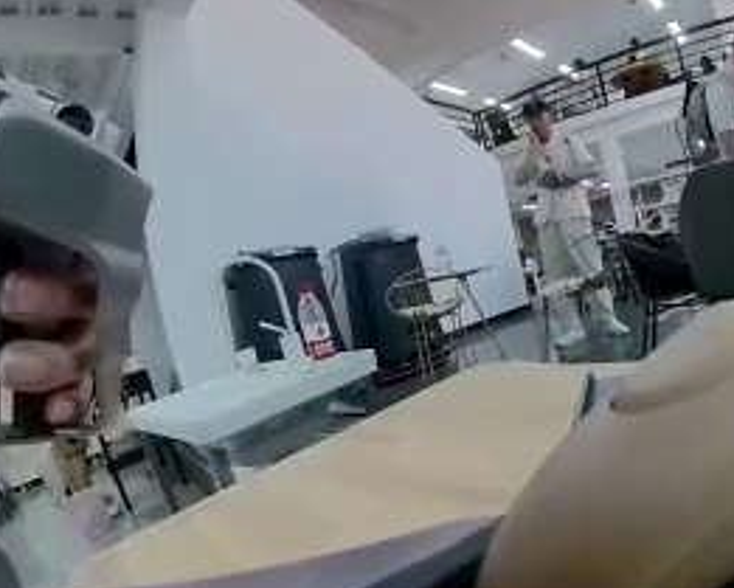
Prompt: Is it the spot at (389,310) or the spot at (659,454) that's farther from the camera?
Response: the spot at (389,310)

Prompt: Is it the spot at (611,513) or the spot at (721,260) that's farther from the camera?
Response: the spot at (721,260)

Prompt: Is it the spot at (279,488) or the spot at (217,462) that's farther from the camera?
Response: the spot at (217,462)

